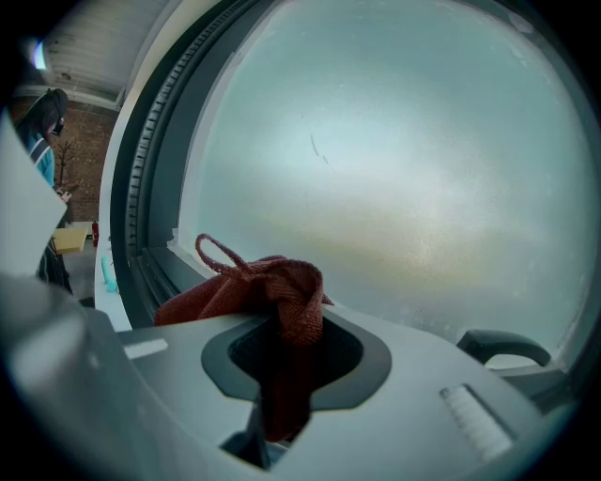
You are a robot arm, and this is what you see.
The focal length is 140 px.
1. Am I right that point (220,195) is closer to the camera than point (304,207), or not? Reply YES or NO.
NO.
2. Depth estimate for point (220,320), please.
2.6 inches, roughly.
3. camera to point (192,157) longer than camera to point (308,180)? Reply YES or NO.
YES.
